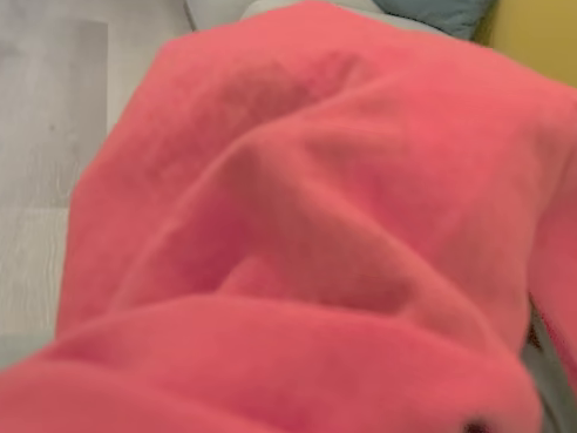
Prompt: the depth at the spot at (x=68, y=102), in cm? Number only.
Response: 154

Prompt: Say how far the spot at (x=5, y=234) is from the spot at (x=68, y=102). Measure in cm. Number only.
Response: 56

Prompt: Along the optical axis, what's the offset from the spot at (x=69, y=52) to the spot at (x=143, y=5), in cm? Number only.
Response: 57

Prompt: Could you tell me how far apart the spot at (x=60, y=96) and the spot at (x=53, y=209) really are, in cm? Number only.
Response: 51

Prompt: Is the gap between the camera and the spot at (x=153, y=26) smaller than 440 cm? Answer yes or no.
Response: Yes.

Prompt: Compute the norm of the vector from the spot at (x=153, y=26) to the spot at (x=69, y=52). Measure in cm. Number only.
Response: 45

